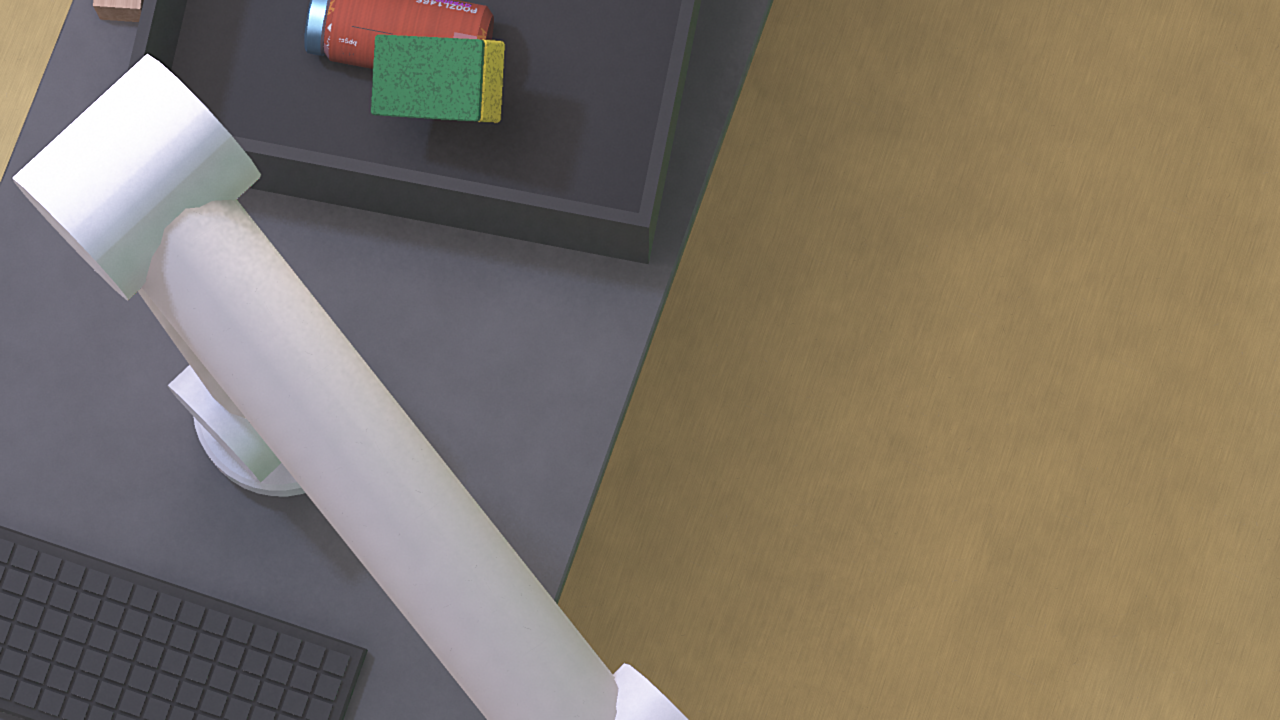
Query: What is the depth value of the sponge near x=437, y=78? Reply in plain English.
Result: 2.62 m from the camera.
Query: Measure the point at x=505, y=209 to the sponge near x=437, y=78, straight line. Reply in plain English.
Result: Looks like 0.11 m.
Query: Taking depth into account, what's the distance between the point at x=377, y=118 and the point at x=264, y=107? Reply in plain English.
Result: Around 0.09 m, point to point.
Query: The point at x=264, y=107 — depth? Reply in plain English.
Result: Roughly 2.72 m from the viewpoint.
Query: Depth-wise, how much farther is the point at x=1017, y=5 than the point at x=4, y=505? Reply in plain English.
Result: That's about 0.76 m.
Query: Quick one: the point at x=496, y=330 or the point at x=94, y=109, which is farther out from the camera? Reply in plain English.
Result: The point at x=496, y=330 sits farther back.
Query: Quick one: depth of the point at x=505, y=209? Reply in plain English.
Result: It's about 2.62 m away.
